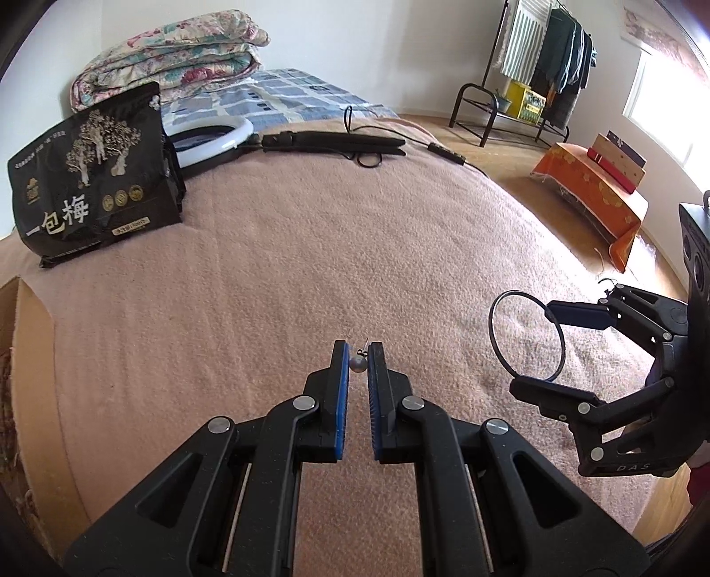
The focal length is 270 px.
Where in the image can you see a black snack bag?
(93, 178)

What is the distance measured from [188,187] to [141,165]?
0.321ft

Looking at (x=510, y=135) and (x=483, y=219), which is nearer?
(x=483, y=219)

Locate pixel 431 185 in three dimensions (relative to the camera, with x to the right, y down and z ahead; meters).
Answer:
(0.102, -0.126, 0.343)

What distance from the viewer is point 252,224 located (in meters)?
0.247

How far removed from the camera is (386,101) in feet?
5.154

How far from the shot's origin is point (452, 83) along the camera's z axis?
1599mm

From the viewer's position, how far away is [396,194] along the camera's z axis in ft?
1.030

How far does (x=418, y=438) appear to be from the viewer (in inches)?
2.67

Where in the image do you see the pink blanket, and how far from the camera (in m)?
(289, 275), 0.212 m

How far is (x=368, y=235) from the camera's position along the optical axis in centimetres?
25.6

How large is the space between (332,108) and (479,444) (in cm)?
67.3

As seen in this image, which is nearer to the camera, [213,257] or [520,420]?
[520,420]

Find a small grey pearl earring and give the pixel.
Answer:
(357,363)

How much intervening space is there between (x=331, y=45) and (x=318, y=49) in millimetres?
80

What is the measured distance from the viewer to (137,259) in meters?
0.200

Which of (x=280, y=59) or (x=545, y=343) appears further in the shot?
(x=280, y=59)

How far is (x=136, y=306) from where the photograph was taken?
0.170 m

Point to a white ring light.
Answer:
(213,138)

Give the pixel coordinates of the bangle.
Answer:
(526, 336)

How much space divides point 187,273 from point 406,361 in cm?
18.7

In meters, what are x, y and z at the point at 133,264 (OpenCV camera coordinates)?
(-0.210, -0.014, 0.195)
